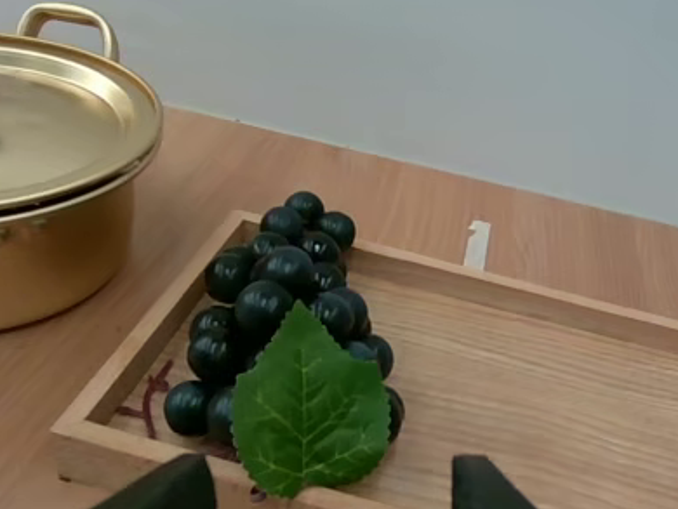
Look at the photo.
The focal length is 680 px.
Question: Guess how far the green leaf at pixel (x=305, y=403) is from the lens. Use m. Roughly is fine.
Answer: 0.22

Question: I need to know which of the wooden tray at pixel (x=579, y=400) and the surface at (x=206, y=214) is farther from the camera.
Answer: surface at (x=206, y=214)

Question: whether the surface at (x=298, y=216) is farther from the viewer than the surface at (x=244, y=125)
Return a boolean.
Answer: false

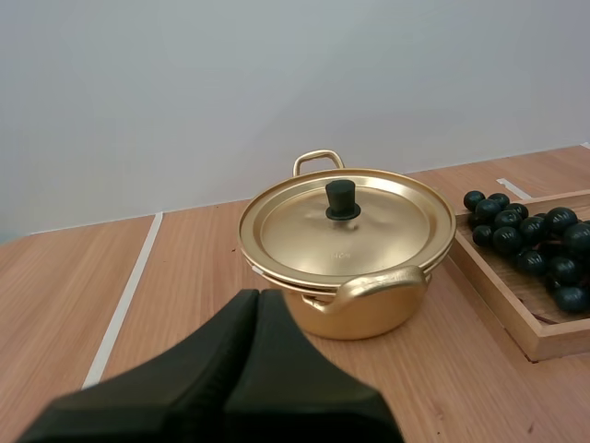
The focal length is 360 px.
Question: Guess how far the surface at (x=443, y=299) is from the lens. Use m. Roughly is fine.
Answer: 0.30

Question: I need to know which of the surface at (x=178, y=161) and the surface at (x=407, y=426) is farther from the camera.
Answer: surface at (x=178, y=161)

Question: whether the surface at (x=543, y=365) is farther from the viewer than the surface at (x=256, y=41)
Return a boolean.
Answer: false

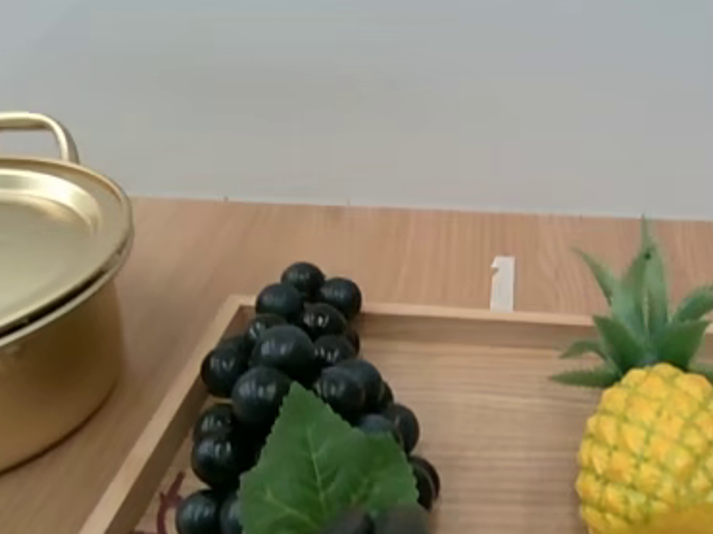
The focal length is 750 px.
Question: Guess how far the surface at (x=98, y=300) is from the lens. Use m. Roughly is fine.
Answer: 0.32

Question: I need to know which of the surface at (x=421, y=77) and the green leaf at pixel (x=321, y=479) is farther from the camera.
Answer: surface at (x=421, y=77)

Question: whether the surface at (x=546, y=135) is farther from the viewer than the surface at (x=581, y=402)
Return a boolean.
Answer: true

